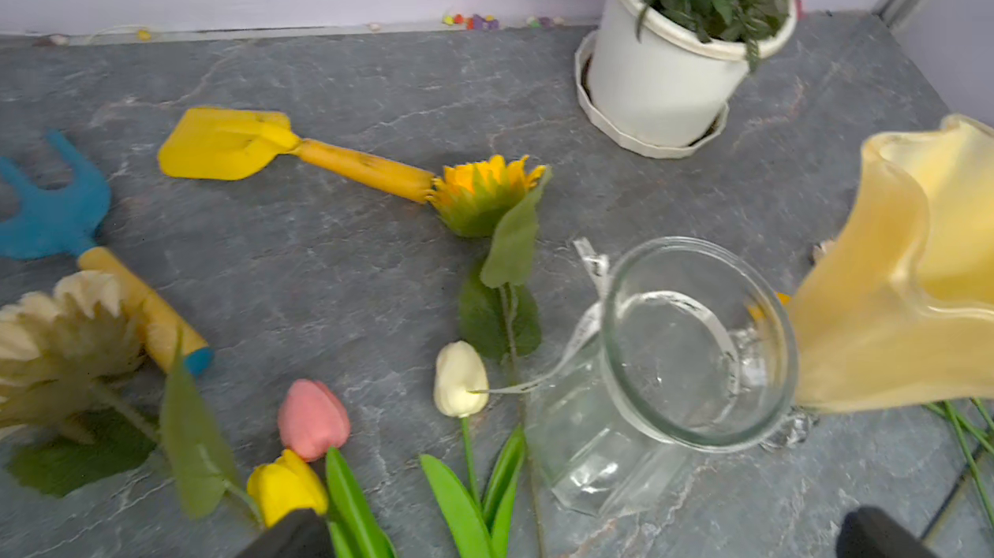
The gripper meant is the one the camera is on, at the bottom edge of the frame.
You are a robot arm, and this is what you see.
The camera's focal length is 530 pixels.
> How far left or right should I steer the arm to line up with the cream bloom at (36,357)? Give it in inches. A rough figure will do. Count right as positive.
-10
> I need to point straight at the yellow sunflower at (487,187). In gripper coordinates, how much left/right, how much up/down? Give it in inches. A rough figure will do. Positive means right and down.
-2, 2
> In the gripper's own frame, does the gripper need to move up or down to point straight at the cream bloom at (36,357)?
down
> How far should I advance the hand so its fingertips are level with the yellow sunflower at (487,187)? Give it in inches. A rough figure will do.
12
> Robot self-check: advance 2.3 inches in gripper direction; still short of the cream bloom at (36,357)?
Yes
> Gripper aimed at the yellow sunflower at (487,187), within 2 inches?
No
